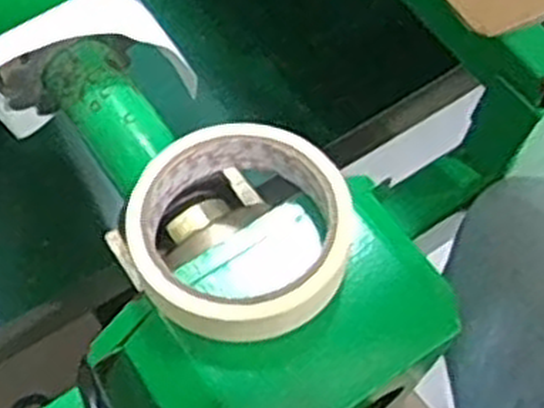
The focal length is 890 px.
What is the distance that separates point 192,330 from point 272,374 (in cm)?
3.7

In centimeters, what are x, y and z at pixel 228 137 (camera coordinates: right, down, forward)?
(-1.9, -2.9, 39.0)

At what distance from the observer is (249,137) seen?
1.278 feet

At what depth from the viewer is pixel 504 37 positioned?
53.4 centimetres

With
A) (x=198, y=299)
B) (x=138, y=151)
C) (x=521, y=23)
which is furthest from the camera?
(x=521, y=23)

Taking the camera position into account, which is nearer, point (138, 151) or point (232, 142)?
point (232, 142)

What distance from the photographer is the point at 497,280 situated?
1.914ft

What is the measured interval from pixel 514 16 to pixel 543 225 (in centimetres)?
13.3

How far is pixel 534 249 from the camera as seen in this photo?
0.576 meters

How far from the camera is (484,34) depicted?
0.533m

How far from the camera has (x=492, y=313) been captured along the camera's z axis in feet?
1.896

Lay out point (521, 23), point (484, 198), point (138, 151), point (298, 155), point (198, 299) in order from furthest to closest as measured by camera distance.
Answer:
point (484, 198) > point (521, 23) > point (138, 151) > point (298, 155) > point (198, 299)

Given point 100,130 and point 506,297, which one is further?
point 506,297

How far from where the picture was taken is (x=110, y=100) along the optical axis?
0.465 metres

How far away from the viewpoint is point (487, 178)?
631mm

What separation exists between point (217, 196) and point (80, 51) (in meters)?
0.107

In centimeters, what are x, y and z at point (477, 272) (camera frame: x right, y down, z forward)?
(13.3, 4.4, 59.3)

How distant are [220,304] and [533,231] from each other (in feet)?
0.978

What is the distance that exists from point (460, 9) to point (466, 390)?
23.9 centimetres

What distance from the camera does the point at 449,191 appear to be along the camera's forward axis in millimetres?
648

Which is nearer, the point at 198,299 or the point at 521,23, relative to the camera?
the point at 198,299

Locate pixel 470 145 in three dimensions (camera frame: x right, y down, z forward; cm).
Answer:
(13.6, -4.0, 62.1)

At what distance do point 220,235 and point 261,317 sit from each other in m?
0.088
